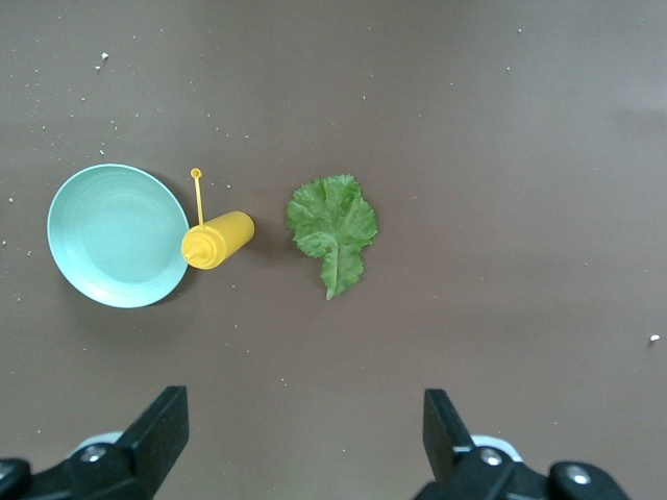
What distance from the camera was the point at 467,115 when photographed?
0.520 metres

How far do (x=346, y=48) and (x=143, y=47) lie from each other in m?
0.262

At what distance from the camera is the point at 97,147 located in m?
0.542

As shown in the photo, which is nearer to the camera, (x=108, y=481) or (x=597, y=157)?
(x=108, y=481)

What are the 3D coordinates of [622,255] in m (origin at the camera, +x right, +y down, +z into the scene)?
(0.395, 0.005, 0.551)

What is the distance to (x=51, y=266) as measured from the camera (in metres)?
0.579

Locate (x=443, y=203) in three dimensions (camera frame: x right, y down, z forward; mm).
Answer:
(145, -65, 544)

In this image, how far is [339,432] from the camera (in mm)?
619

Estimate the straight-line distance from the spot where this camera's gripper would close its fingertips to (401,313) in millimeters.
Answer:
427

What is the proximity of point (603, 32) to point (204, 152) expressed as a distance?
1.736 feet

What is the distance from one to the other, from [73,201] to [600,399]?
2.647 feet

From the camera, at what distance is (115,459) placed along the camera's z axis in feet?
0.346

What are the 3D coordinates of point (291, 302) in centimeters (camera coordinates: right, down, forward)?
(-6.4, 7.3, 57.9)

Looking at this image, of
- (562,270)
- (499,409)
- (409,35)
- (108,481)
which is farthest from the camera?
(499,409)

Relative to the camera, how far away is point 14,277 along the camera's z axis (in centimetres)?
58.4

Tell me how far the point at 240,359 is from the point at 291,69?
16.27 inches

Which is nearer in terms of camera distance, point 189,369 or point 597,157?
point 597,157

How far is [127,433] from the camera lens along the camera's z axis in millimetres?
116

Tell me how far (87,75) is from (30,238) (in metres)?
0.243

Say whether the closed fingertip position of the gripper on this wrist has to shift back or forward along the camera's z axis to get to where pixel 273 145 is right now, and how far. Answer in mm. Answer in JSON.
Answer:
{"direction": "forward", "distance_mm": 372}

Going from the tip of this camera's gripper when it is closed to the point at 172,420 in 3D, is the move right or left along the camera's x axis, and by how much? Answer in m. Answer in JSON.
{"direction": "left", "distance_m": 0.045}

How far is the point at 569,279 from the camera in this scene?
0.560 meters

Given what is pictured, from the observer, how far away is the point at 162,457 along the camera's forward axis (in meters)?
0.127

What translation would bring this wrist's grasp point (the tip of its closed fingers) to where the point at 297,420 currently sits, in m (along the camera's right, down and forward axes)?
(-0.049, 0.199, 0.453)

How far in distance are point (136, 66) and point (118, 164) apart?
0.130 metres

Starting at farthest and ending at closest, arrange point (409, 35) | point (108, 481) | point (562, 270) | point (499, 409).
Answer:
point (499, 409) → point (562, 270) → point (409, 35) → point (108, 481)

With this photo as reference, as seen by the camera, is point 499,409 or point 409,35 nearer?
point 409,35
